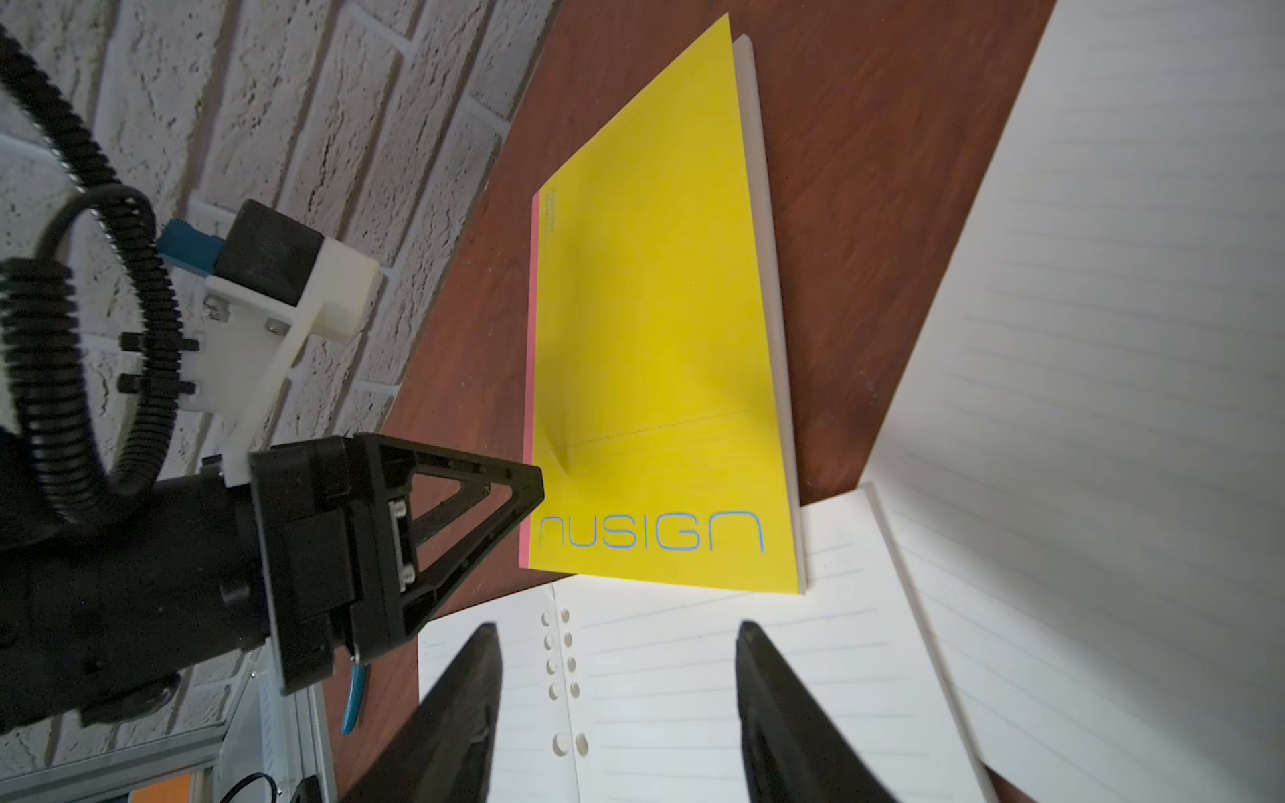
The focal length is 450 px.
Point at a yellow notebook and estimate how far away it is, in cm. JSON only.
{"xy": [658, 386], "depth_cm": 19.6}
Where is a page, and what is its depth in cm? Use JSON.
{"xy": [533, 771], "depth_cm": 21.0}
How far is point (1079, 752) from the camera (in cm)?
10.1
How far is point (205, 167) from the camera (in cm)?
32.7
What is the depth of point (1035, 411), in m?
0.114
